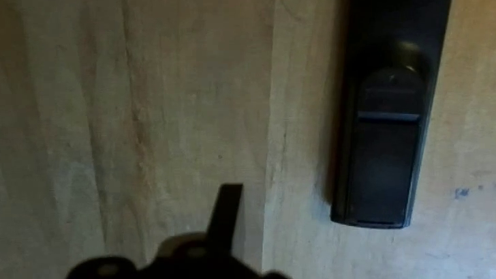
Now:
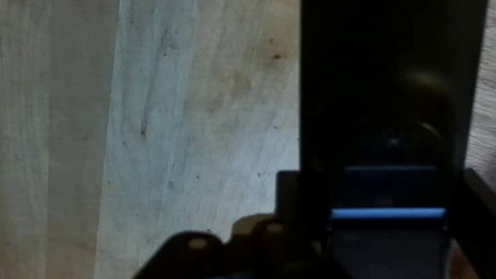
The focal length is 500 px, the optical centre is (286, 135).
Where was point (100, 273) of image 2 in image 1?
out of view
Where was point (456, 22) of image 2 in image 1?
moved
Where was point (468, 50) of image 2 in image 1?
moved
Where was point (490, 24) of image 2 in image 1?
out of view
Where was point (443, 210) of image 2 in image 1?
moved
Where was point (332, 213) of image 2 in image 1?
moved
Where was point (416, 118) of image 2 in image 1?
moved
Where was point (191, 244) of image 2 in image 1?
on the gripper
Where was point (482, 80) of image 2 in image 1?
out of view
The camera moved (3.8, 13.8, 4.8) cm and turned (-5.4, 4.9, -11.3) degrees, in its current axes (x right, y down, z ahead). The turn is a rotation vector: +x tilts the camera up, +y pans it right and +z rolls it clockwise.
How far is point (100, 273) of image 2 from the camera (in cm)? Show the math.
In image 1: out of view, so can't triangulate
Depth ≈ 44.2 cm
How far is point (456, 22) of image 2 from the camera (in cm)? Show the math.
In image 1: it moved, so can't triangulate
Depth ≈ 13.0 cm
